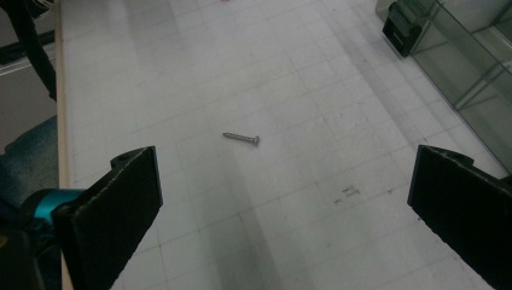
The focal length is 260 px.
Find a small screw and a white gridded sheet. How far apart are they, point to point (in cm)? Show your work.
Small screw: at (242, 139), depth: about 17.0 cm
White gridded sheet: at (290, 181), depth: about 15.5 cm
Offset across the image: about 3.9 cm
Depth offset = 17.0 - 15.5 = 1.5 cm
Distance = sqrt(offset across the image^2 + depth offset^2) = sqrt(3.9^2 + 1.5^2) = 4.2 cm
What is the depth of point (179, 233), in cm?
15.0
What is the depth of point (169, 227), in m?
0.152
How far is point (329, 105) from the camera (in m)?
0.173
